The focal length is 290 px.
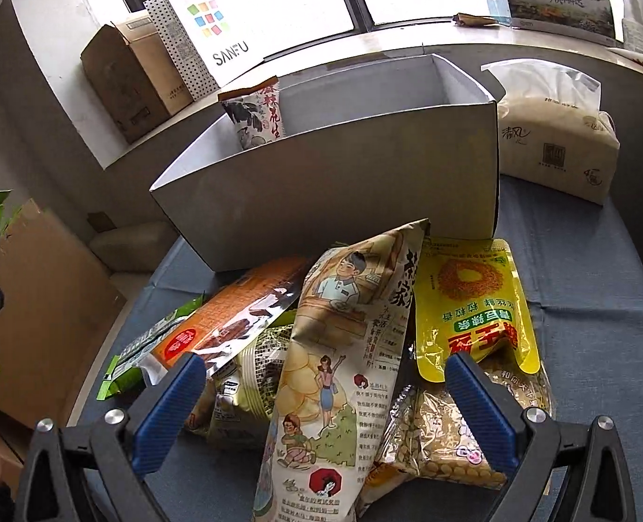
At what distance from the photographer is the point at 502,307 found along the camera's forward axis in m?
0.146

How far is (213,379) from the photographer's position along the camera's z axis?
5.77 inches

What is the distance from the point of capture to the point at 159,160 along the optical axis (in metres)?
0.600

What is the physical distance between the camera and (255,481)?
0.486 feet

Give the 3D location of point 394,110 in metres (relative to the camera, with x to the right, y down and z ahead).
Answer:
(0.092, -0.193, 0.326)

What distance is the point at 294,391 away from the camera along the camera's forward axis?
0.103 m

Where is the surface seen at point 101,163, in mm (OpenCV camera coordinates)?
(-692, -315, 675)

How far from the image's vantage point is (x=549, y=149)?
19.4 cm

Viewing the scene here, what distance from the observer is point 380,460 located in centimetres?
10.3

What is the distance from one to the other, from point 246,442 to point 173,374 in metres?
0.090

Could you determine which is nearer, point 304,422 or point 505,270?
point 304,422

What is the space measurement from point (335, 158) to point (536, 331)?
0.182 m

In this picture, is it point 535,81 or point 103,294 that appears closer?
point 535,81

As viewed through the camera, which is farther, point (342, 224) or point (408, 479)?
point (342, 224)

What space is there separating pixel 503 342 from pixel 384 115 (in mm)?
150

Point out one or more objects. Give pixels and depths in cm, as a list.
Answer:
- tall cream illustrated snack bag [328,379]: 11.1 cm

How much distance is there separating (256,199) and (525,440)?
224mm

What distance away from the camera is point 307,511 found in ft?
0.256
